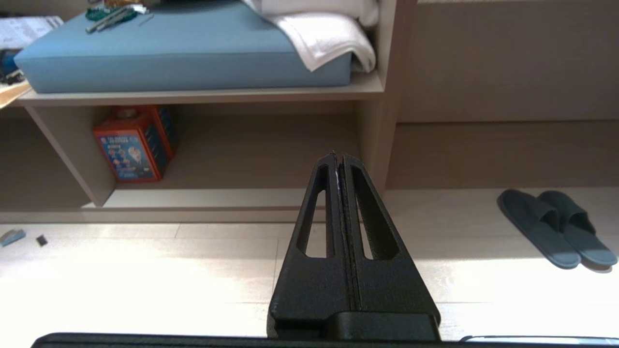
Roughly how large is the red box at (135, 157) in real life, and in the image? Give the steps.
Physical size: about 20.1 cm
Endpoints: (120, 117), (145, 181)
Apparent size = sqrt((145 - 120)^2 + (181 - 117)^2) = 69 px
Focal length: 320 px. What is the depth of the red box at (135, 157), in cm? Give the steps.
Depth = focal length * physical size / apparent size = 320 * 20.1 / 69 = 93.2 cm
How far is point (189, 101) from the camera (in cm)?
68.3
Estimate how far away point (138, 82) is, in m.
0.68
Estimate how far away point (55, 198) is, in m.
0.95
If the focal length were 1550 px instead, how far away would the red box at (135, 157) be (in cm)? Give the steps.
Depth = focal length * physical size / apparent size = 1550 * 20.1 / 69 = 451.5 cm
